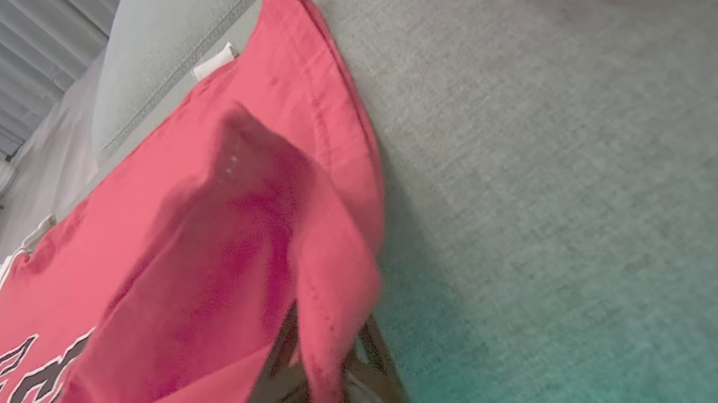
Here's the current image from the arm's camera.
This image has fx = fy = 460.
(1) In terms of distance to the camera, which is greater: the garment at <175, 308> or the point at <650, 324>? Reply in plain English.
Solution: The garment at <175, 308> lies farther out.
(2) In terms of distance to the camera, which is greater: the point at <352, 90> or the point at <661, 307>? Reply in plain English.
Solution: The point at <352, 90> lies farther out.
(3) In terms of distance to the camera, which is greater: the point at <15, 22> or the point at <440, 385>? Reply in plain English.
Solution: The point at <15, 22> lies farther out.
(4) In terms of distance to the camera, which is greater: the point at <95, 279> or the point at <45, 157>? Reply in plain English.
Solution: The point at <45, 157> lies farther out.
